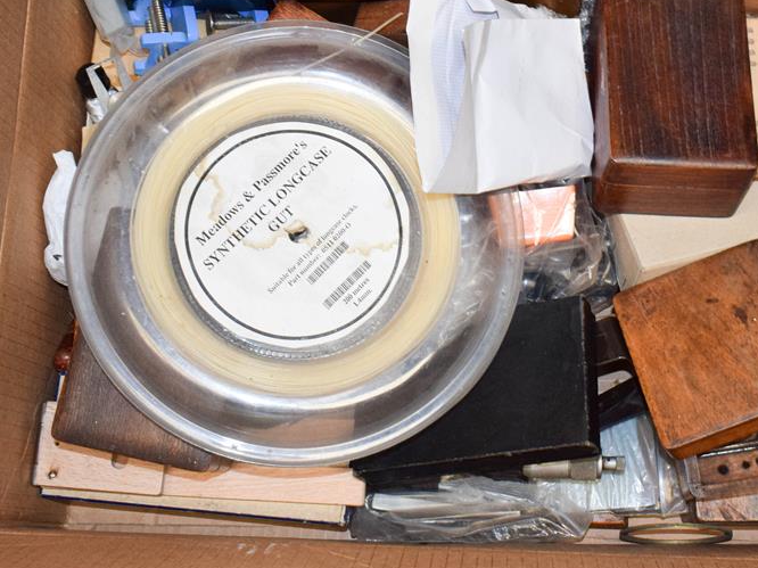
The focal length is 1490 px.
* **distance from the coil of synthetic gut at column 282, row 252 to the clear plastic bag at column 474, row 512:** 7.7 inches
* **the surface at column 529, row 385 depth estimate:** 31.2 inches
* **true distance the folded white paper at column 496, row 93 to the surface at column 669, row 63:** 3.8 inches
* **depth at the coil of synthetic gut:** 30.7 inches
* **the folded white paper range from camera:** 30.4 inches
